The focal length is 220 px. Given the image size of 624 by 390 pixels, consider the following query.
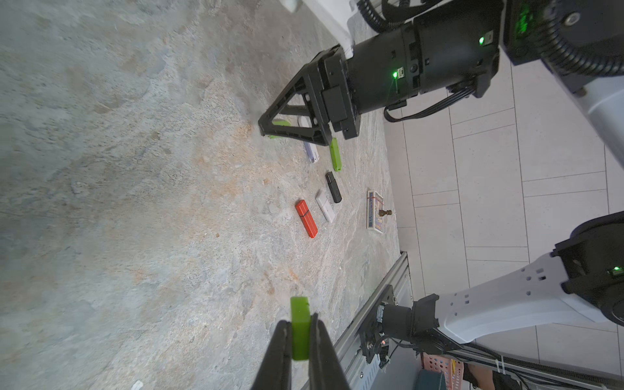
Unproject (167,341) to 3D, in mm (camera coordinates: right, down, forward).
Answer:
(-103, 97, 165)

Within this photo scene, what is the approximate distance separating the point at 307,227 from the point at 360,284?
20.5cm

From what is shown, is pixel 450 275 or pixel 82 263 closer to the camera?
pixel 82 263

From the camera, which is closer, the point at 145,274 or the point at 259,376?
the point at 259,376

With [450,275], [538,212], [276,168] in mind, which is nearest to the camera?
[276,168]

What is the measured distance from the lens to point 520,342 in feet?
1.950

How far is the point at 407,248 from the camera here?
2.356 ft

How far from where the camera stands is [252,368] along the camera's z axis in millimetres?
222

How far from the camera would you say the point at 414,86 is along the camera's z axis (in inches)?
7.70

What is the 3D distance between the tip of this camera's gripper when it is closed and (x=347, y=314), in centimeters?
32.5

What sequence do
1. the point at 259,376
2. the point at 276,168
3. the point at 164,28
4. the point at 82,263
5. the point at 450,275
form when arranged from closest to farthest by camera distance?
1. the point at 259,376
2. the point at 82,263
3. the point at 164,28
4. the point at 276,168
5. the point at 450,275

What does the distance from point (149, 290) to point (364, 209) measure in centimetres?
40.9

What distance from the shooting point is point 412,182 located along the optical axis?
680 mm

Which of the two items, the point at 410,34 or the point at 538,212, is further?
the point at 538,212

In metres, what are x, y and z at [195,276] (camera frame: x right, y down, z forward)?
(-0.091, 0.057, 0.185)

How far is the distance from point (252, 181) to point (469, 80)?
22.0 cm

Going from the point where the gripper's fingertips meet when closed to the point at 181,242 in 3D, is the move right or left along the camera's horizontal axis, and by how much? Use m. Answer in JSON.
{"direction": "left", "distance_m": 0.100}

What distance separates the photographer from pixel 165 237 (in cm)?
17.0

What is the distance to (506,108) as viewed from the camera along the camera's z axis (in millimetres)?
539

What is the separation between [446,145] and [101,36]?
0.721 meters

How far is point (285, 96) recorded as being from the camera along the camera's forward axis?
0.227 meters

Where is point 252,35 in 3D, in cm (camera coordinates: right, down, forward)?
(-6.1, -19.0, 26.1)

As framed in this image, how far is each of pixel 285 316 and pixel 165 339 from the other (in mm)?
134

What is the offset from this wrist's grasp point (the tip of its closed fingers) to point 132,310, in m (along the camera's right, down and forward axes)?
(-0.118, 0.018, 0.055)

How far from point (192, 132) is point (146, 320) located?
0.143 metres

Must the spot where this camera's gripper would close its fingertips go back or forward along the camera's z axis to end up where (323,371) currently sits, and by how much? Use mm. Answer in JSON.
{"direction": "back", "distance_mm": 33}

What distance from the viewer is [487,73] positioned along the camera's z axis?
179 millimetres
